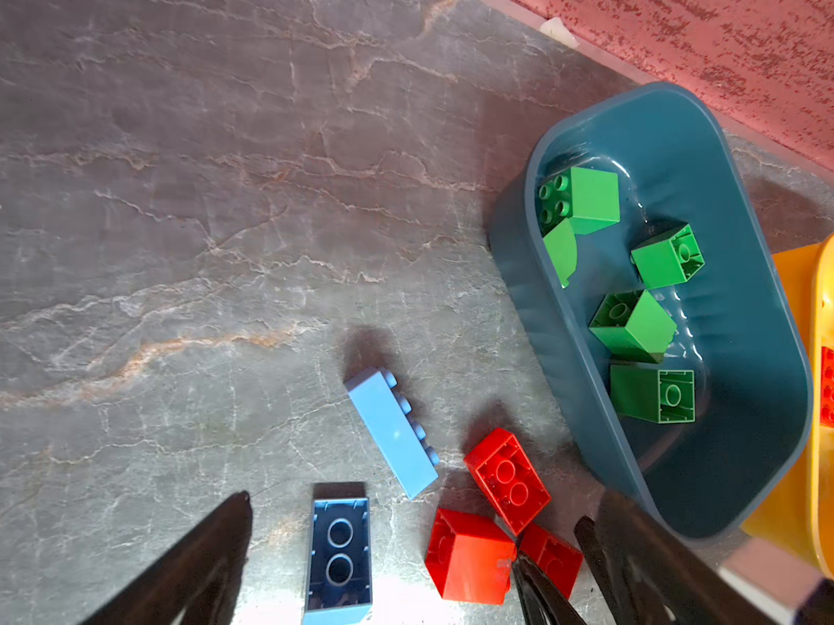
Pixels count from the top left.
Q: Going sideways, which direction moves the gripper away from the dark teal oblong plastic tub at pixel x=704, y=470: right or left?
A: left
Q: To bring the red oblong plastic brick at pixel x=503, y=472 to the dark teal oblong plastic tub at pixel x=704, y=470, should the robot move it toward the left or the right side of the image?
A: right
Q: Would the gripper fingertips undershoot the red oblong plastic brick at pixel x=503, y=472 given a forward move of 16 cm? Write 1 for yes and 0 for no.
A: 0
